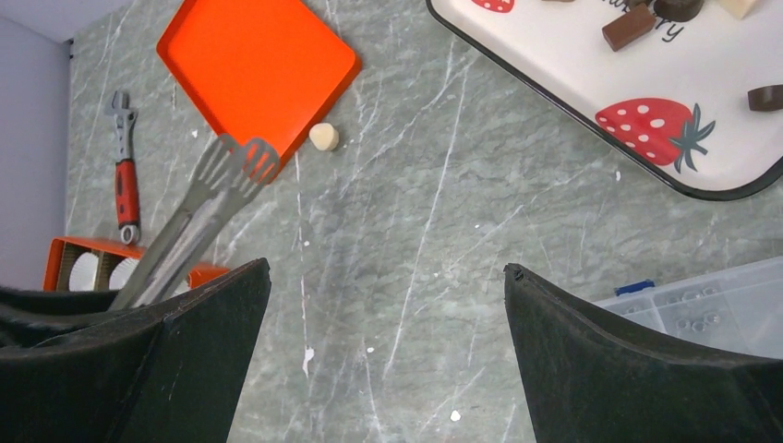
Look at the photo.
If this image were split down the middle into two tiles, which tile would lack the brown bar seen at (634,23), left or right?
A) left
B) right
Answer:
A
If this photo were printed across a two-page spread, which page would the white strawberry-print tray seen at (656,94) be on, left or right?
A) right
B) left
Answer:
A
